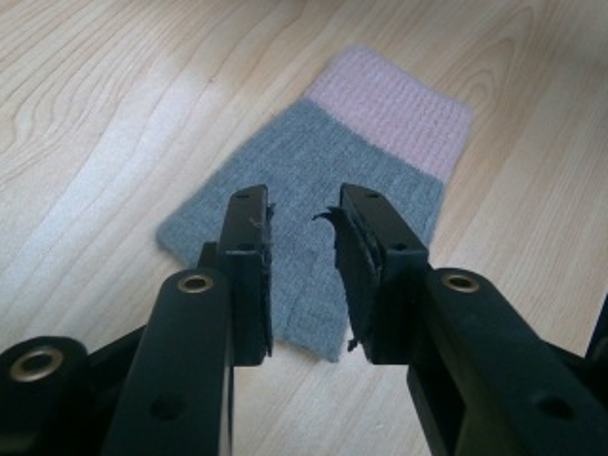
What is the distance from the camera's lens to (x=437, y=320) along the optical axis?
2.76 inches

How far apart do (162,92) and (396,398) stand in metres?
0.180

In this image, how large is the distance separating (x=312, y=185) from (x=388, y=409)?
0.343 feet

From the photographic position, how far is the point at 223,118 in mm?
205

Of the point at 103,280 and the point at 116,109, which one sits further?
the point at 116,109

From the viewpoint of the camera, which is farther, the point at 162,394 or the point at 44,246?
the point at 44,246

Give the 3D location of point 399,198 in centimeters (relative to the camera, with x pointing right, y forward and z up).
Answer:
(4.8, 21.4, 1.5)

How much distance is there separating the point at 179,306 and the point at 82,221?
0.415ft

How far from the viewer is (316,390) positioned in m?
0.173

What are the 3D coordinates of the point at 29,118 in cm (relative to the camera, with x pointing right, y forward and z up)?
(-12.5, 17.8, 5.0)

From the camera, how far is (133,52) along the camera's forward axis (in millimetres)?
204

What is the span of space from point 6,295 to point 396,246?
154mm

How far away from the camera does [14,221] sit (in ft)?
0.533

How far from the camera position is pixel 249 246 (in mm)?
82

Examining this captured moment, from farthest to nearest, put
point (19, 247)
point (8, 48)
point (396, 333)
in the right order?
point (8, 48) > point (19, 247) > point (396, 333)

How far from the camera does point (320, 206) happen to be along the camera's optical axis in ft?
0.635

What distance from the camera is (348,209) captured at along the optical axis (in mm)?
102
